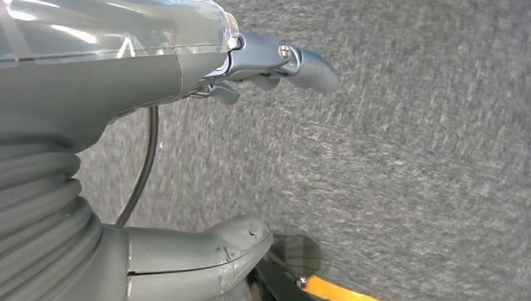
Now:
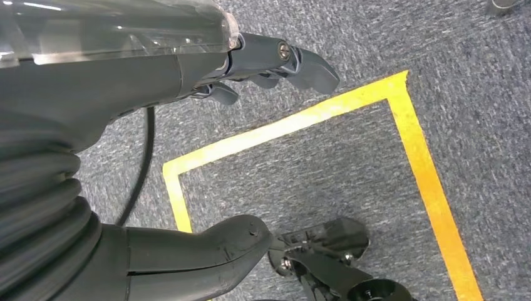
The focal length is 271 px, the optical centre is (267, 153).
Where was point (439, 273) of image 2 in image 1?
out of view
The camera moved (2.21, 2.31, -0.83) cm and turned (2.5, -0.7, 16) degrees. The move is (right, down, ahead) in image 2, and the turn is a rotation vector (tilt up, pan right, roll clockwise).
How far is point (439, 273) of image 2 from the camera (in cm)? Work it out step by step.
Same point in image 1: out of view, so can't triangulate
Depth by eye ≈ 31.6 cm
